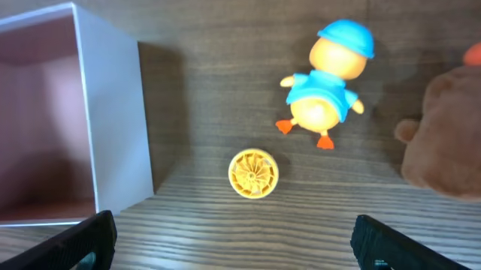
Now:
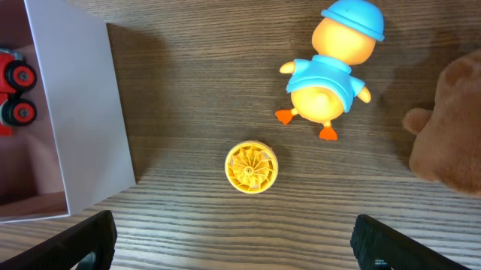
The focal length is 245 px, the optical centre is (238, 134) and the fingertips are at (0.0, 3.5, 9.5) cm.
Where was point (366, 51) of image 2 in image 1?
[358, 67]
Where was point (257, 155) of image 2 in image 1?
[259, 162]
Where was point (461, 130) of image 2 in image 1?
[446, 138]
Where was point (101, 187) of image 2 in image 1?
[122, 188]
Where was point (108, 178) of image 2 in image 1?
[129, 181]
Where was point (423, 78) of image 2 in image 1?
[411, 92]
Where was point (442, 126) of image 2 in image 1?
[429, 134]
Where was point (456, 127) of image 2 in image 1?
[442, 135]
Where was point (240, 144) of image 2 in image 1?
[243, 151]
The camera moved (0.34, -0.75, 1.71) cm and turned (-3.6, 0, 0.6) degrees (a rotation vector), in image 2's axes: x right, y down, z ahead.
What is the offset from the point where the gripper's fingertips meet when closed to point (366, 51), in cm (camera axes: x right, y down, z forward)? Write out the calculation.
Match in image 1: (358, 67)
Lens distortion: small
Corrected for the turn = (358, 67) rotated by (3.6, 0, -0.6) degrees = (360, 49)
Parallax in x = 360 - 366 = -6 px, too small to triangulate
Depth ≈ 19.6 cm
Right of the camera ≈ 10.4 cm
Down from the camera ≈ -6.7 cm
Offset = (right, down, depth) - fingertips = (10.4, -6.7, 19.6) - (0.0, 3.5, 9.5) = (10.4, -10.2, 10.1) cm
Is that point where the fingertips would close? no
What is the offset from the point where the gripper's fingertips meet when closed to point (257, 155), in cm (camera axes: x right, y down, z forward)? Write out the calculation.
Match in image 1: (259, 162)
Lens distortion: small
Corrected for the turn = (259, 162) rotated by (3.6, 0, -0.6) degrees = (259, 146)
Parallax in y = 146 - 155 = -9 px, too small to triangulate
Depth ≈ 23.1 cm
Right of the camera = (x - centre x) * depth / focal length = (257 - 238) * 23.1 / 245 = 1.8 cm
Down from the camera = (y - centre y) * depth / focal length = (155 - 134) * 23.1 / 245 = 2.0 cm
Offset = (right, down, depth) - fingertips = (1.8, 2.0, 23.1) - (0.0, 3.5, 9.5) = (1.8, -1.5, 13.6) cm
Is that point where the fingertips would close? no
